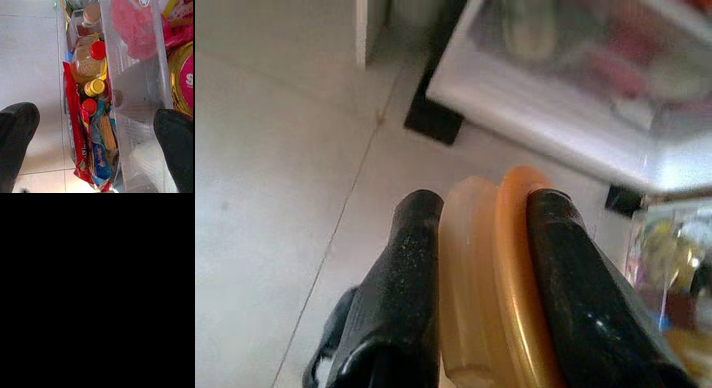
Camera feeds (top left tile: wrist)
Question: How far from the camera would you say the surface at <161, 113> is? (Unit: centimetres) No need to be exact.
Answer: 10 cm

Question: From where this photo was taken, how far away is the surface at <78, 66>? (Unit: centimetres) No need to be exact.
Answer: 38 cm

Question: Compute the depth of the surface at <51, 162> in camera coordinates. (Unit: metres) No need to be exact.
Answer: 0.71 m

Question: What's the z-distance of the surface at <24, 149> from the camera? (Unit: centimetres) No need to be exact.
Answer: 8 cm

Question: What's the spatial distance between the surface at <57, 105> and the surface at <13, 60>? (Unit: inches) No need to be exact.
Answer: 9 in

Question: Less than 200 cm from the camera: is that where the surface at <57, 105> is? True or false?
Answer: True

